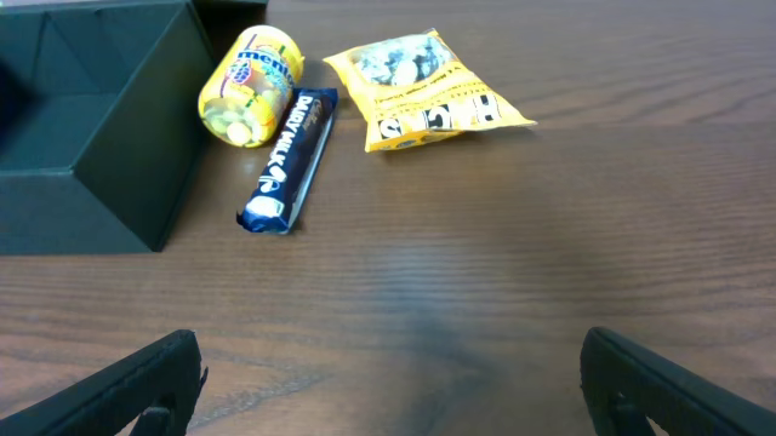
(1) how much further forward from fingertips to the box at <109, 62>
Solution: 0.290 m along the approach axis.
(2) Find the gripper displacement, left-right and up-down in the camera view, that aligns it with the box.
Solution: Shift 0.241 m to the left and 0.052 m up.
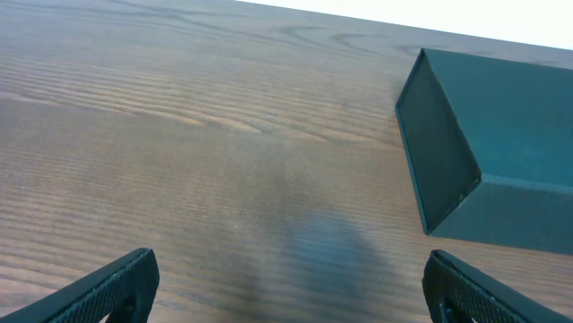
(3) how much further forward from fingertips to the box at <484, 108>
Solution: 0.169 m along the approach axis.
(4) Find the gripper displacement, left-right and up-down in the camera view, that aligns it with the box.
Solution: Shift 0.167 m to the right and 0.006 m up.
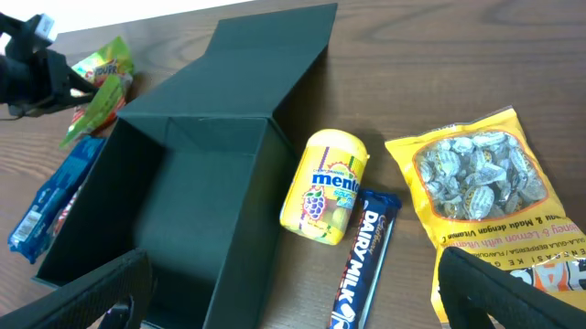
(5) how much further forward from fingertips to the box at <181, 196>
Solution: 0.234 m along the approach axis.
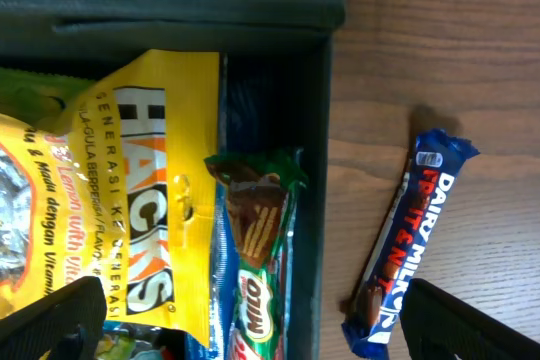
(6) how much further forward from fingertips to the green wrapper at <262, 178>
Solution: 0.034 m along the approach axis.
